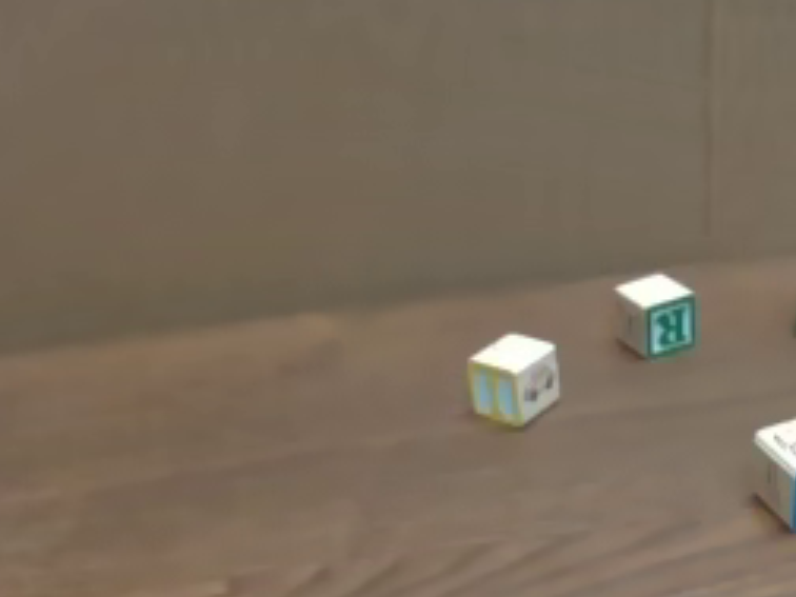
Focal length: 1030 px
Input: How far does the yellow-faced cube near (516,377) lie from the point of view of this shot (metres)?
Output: about 0.462 m
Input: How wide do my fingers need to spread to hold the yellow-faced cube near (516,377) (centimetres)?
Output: about 4.1 cm
